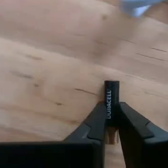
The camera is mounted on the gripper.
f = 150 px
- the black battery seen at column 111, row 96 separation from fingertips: 0.6 inches
